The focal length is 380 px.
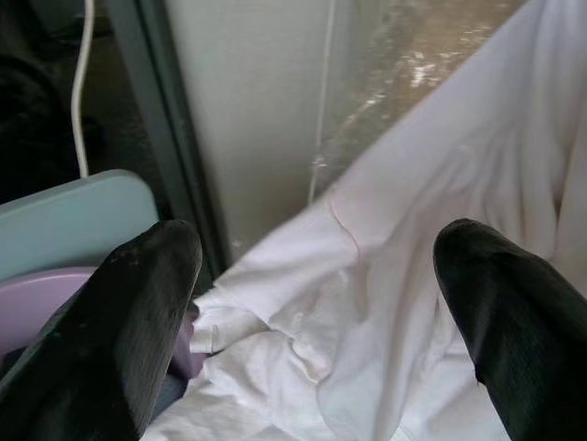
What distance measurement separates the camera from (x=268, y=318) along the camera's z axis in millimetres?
239

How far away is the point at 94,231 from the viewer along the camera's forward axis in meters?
0.421

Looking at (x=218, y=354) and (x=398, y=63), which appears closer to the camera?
(x=398, y=63)

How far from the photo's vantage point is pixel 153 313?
7.3cm

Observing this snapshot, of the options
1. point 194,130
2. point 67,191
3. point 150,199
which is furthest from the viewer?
point 194,130

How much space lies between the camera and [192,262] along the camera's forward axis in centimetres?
10.2

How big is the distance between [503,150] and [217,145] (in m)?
0.703

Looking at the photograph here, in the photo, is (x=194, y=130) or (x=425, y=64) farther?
(x=194, y=130)

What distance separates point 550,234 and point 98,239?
0.424 meters

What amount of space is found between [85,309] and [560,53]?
0.204 meters

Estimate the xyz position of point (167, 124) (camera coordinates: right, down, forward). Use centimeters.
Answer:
(-24.4, -18.7, 73.1)

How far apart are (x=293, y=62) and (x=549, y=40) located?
1.942 ft

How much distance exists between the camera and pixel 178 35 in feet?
2.237

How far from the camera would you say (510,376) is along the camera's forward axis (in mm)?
71

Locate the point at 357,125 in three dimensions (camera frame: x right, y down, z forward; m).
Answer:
(0.035, -0.052, 0.205)

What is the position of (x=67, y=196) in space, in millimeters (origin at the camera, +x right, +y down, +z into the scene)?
(-235, -25, 393)

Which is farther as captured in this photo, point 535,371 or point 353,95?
point 353,95

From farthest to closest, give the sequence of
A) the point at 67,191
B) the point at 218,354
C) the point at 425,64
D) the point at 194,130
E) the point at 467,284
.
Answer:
1. the point at 194,130
2. the point at 67,191
3. the point at 218,354
4. the point at 425,64
5. the point at 467,284

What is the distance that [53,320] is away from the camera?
62mm

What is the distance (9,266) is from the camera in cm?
38.4

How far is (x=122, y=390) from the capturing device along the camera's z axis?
0.205ft

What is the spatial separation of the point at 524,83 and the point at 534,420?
158 millimetres
